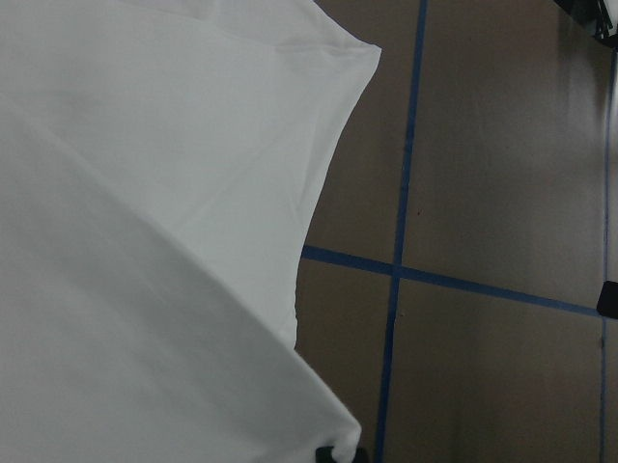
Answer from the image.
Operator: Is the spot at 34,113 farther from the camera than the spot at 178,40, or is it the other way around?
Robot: spot at 178,40
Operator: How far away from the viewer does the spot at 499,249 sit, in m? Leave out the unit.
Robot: 0.49
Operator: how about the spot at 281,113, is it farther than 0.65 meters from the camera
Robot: no
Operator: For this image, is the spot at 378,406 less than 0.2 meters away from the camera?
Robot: no
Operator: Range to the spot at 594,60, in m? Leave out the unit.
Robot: 0.66
